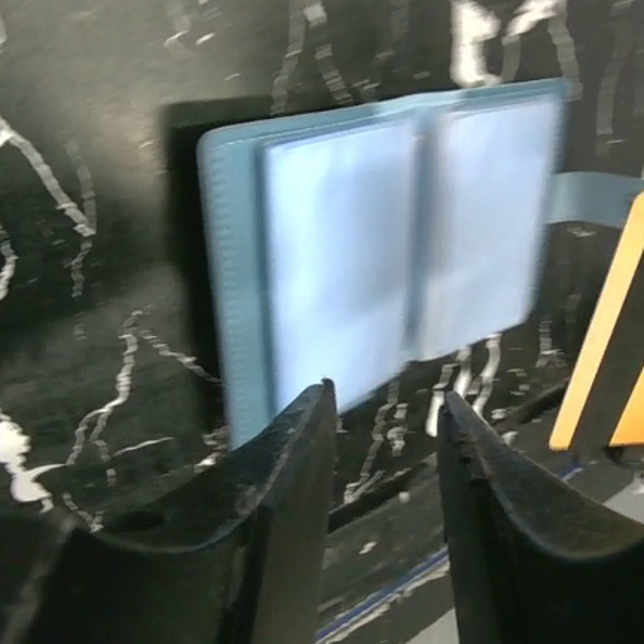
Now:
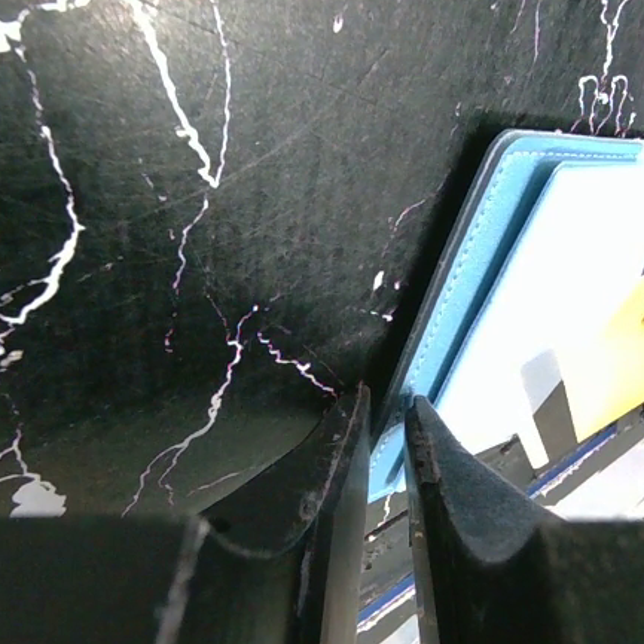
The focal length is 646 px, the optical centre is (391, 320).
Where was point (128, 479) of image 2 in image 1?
[67, 431]
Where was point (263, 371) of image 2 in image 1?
[153, 360]
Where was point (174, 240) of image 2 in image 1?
[67, 267]
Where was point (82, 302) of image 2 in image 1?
[20, 303]
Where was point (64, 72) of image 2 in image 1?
out of view
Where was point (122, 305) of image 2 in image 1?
[45, 305]
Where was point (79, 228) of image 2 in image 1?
[13, 257]
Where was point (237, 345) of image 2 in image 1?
[129, 338]
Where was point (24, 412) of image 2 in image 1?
out of view
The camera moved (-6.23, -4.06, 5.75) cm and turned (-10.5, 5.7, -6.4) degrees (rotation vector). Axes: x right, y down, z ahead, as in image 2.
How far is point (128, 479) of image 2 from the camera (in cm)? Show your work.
Match in image 1: (67, 431)
Lens distortion: small
Without the rotation = (67, 431) rotated by (10.5, -5.7, 6.4) degrees = (-19, 273)
Disparity in y = 273 - 479 = -206 px
Pixels from centre = 273 - 320 = -47 px
Depth = (focal length × move down - pixels from centre × move ahead) / disparity = (646 × (-4.06) - (-47) × 5.75) / (-206) = (-2622.76 - (-270.25)) / (-206) = -2352.51 / (-206) = 11.4 cm
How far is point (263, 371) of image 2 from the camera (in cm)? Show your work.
Match in image 1: (153, 360)
Lens distortion: small
Without the rotation = (153, 360) rotated by (10.5, -5.7, 6.4) degrees = (78, 208)
Disparity in x = 78 - 263 = -185 px
Pixels from centre = 78 - 391 = -313 px
Depth = (focal length × move right - pixels from centre × move ahead) / disparity = (646 × (-6.23) - (-313) × 5.75) / (-185) = (-4024.58 - (-1799.75)) / (-185) = -2224.83 / (-185) = 12.0 cm
